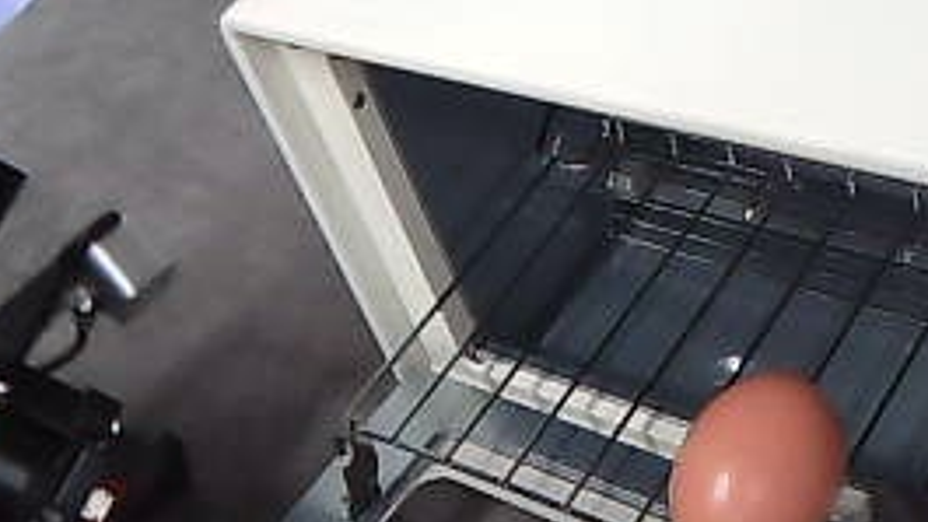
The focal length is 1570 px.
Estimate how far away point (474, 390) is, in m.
0.561
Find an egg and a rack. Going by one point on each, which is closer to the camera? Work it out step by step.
Egg: pixel (761, 474), depth ≈ 44.0 cm
Rack: pixel (870, 341), depth ≈ 54.4 cm
Comparison: 44.0 < 54.4
Closer to the camera: egg
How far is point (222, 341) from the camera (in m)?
0.672
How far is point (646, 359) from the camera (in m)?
0.560
